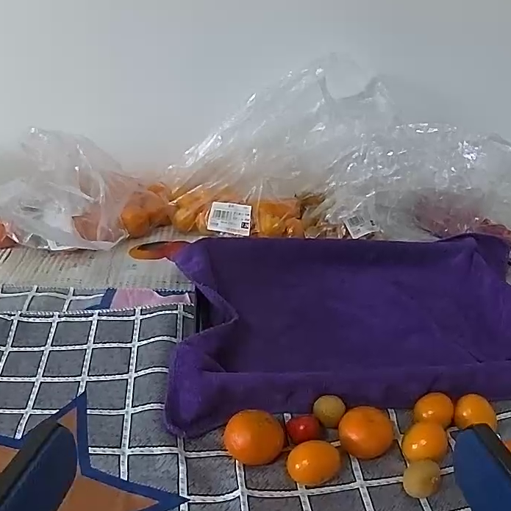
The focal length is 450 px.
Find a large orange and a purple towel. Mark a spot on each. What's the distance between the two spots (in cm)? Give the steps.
Large orange: at (256, 438), depth ~ 29.2 cm
Purple towel: at (366, 322), depth ~ 43.1 cm
Offset across the image ~ 12.5 cm
Depth offset = 43.1 - 29.2 = 13.9 cm
Total distance = sqrt(offset across the image**2 + depth offset**2) = sqrt(12.5**2 + 13.9**2) = 18.7 cm
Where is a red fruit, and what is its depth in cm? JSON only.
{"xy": [301, 429], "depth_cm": 31.2}
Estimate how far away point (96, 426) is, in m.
0.313
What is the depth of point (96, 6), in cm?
46.4
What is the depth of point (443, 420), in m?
0.321
